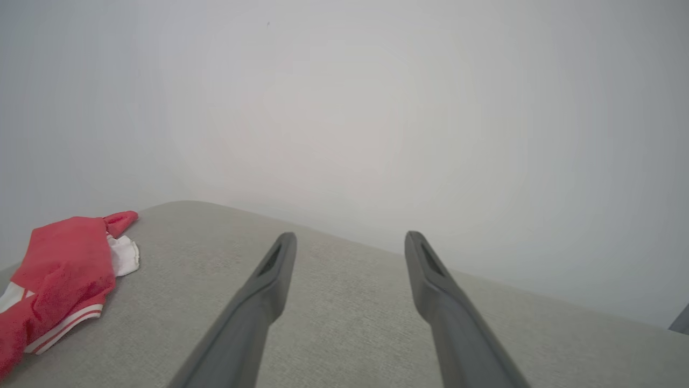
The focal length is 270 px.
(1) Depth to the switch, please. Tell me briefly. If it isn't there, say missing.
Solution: missing
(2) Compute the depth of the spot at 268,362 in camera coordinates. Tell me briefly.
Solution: It's roughly 9.5 inches from the lens.
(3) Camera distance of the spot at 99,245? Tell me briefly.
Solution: Maybe 13.8 inches.
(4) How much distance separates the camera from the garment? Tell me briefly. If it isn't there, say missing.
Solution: Roughly 11.1 inches from the viewpoint.
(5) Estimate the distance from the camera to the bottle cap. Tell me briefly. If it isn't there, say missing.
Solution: missing
